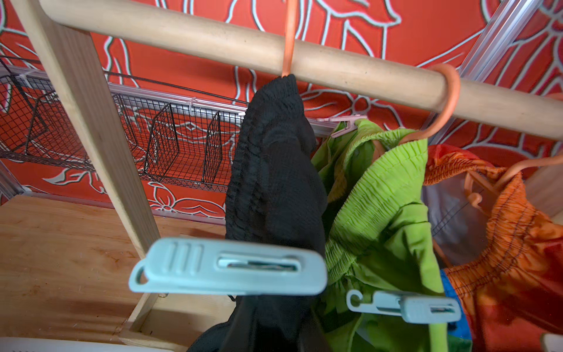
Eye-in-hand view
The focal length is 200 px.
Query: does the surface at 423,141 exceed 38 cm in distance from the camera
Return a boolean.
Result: false
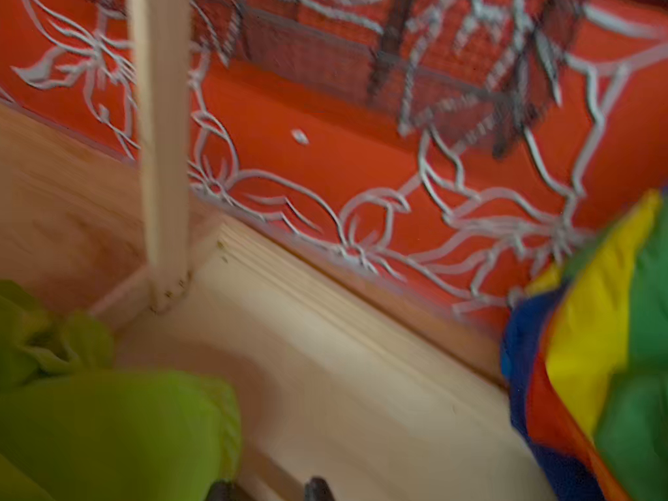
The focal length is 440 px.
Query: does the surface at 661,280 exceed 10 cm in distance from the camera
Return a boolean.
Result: true
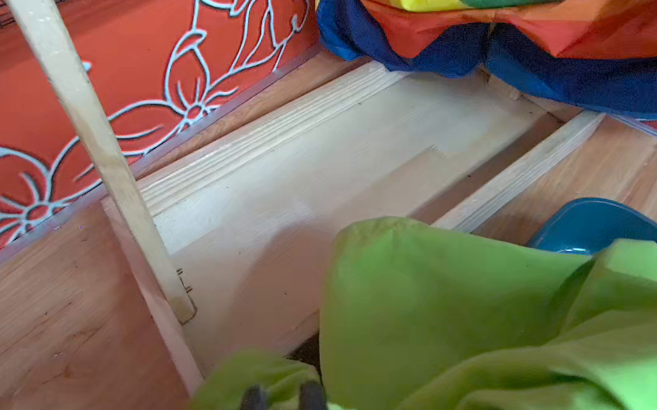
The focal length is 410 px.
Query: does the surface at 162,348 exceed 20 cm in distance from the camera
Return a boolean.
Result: true
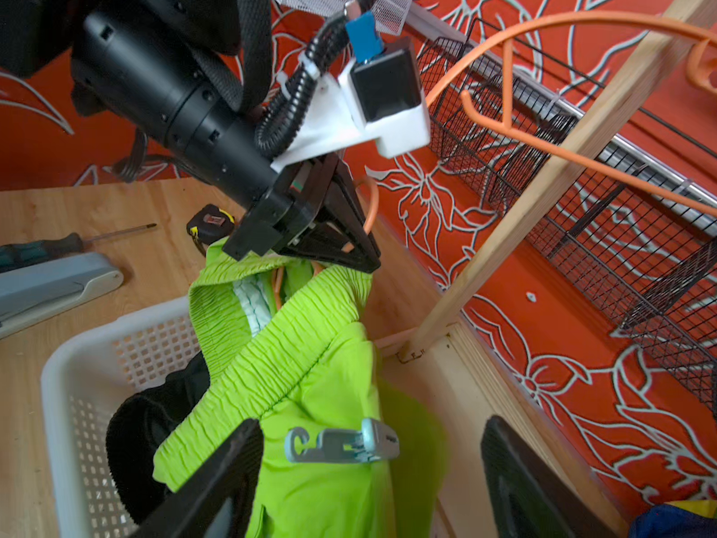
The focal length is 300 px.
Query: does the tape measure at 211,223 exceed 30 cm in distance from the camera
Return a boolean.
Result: true
